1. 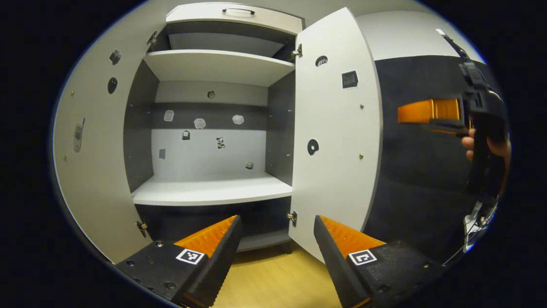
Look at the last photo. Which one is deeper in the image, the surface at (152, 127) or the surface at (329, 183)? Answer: The surface at (152, 127)
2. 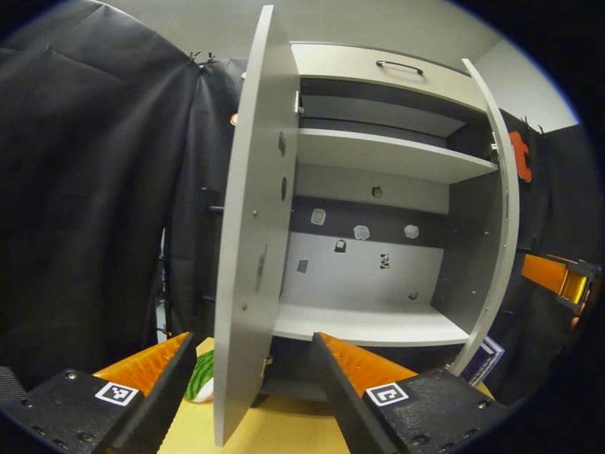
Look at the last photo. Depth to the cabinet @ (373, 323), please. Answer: About 50.6 centimetres
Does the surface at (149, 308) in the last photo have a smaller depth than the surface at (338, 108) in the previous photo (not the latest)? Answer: No
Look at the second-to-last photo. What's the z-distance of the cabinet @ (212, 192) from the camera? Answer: About 40.8 centimetres
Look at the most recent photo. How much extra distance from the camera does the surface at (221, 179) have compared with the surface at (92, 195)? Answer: About 36.7 centimetres
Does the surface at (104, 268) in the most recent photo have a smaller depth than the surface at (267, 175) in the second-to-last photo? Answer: Yes
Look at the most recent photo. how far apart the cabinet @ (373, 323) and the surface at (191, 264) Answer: About 58.2 centimetres
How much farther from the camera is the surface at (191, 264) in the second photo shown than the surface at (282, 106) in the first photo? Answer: 18.3 centimetres
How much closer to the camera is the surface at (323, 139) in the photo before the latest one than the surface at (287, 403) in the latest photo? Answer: 15.7 centimetres
